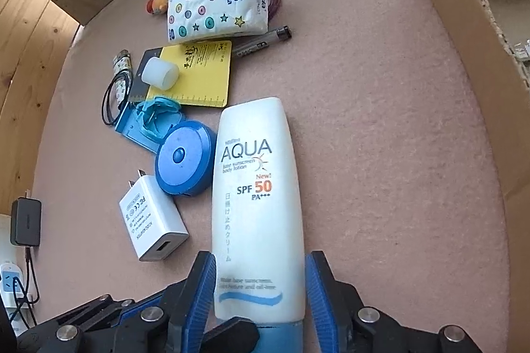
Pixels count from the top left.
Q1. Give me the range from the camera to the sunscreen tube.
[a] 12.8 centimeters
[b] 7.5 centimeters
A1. [a] 12.8 centimeters

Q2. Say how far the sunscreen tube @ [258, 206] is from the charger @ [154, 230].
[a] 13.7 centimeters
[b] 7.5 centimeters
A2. [b] 7.5 centimeters

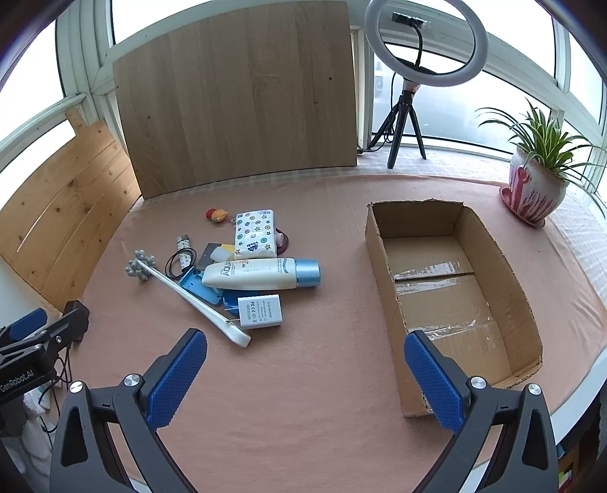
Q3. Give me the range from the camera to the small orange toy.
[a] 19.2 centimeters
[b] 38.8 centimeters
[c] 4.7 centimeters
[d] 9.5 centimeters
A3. [b] 38.8 centimeters

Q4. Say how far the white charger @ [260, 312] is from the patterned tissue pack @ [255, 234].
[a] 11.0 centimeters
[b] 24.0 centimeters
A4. [a] 11.0 centimeters

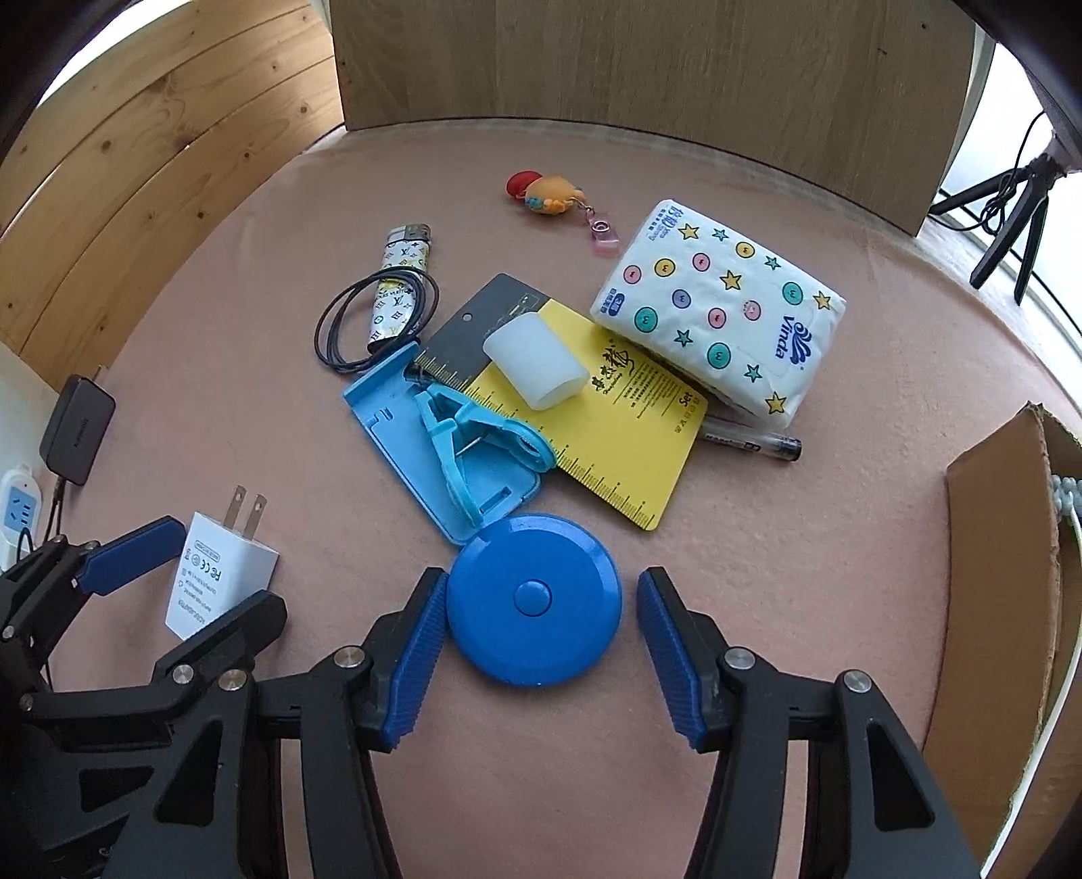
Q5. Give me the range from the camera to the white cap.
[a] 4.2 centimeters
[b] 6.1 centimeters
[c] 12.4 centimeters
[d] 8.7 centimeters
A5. [c] 12.4 centimeters

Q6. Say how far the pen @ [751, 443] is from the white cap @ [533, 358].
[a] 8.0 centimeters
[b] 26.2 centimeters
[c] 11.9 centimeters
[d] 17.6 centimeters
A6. [a] 8.0 centimeters

